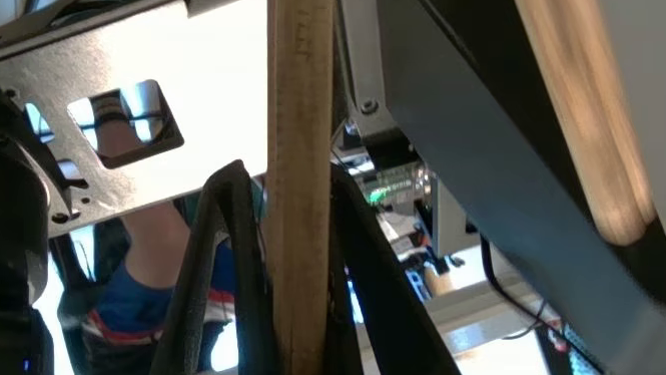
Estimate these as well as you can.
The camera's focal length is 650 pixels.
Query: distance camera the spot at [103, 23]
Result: 31.9 cm
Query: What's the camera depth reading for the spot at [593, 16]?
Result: 11.7 cm
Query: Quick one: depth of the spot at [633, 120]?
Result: 12.9 cm
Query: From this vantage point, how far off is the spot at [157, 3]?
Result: 31.9 cm
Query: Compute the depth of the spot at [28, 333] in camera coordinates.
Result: 29.5 cm
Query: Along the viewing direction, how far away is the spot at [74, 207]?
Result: 40.3 cm
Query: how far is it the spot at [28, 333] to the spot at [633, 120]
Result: 27.3 cm
